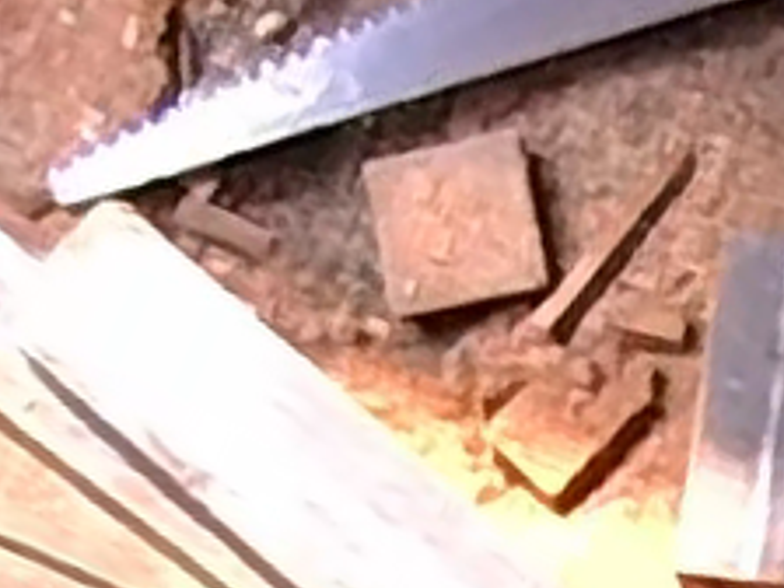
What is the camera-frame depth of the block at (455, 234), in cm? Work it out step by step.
Edge pixels: (374, 242), (539, 210)
Physical size across the line of sight ≈ 6.3 cm
Size in the image = √((539 − 374)² + (242 − 210)²) = 168 px
Focal length ≈ 2060 px
Distance from the camera = focal length × physical size ÷ size in the image = 2060 × 6.3 ÷ 168 = 77.2 cm
